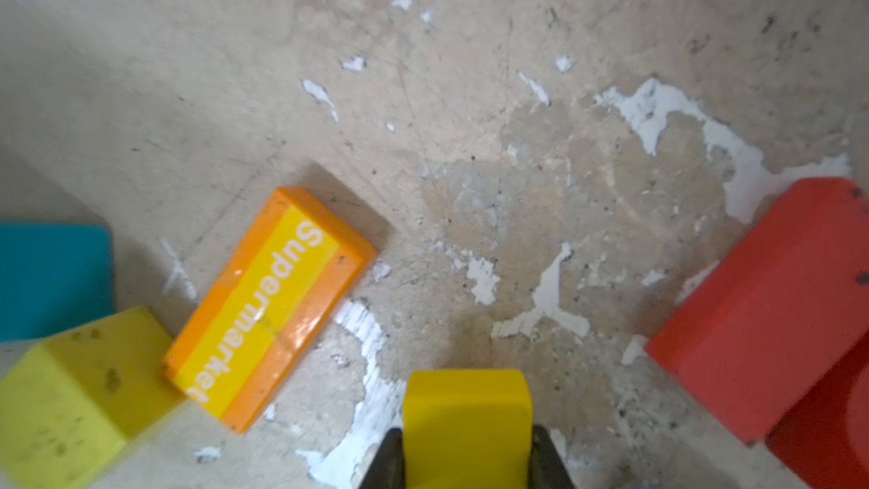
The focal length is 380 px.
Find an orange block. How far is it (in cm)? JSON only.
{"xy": [270, 309], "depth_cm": 9.7}
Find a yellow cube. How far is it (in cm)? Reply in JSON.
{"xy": [71, 408], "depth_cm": 8.6}
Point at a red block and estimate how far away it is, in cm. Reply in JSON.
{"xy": [787, 309], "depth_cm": 9.2}
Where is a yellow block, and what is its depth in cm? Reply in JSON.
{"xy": [467, 462], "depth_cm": 8.1}
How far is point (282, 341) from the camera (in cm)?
9.8
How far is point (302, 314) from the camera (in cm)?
9.7
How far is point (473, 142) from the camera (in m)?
0.106
